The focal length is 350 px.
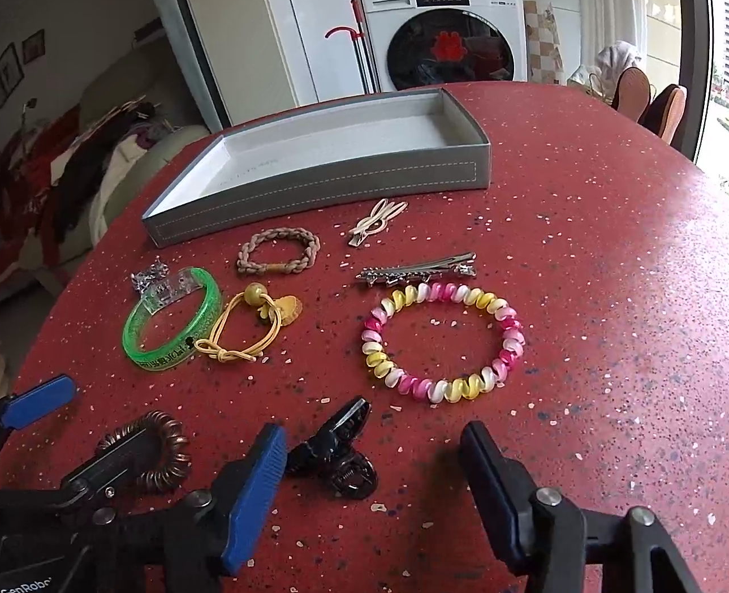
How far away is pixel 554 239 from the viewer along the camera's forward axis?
0.191 m

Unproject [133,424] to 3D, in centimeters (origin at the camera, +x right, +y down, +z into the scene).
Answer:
(-12.1, 6.2, 14.3)

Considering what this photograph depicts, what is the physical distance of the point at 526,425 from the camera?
119 mm

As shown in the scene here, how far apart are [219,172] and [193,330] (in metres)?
0.281

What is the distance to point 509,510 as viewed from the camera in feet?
0.217

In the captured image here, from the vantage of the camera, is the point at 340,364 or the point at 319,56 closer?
the point at 340,364

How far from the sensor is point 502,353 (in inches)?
5.41

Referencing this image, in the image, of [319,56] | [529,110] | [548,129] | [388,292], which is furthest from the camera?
[319,56]

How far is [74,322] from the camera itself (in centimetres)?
25.4

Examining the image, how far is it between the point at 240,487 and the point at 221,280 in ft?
0.568

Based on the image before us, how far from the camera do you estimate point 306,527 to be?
0.107 meters

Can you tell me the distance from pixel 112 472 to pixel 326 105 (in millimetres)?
427

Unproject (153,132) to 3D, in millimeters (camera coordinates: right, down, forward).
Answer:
(-776, -638, 1020)

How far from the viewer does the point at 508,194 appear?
0.233 meters

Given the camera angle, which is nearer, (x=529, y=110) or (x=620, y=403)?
(x=620, y=403)

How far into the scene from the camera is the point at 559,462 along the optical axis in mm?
105

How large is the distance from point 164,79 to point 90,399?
1.616m
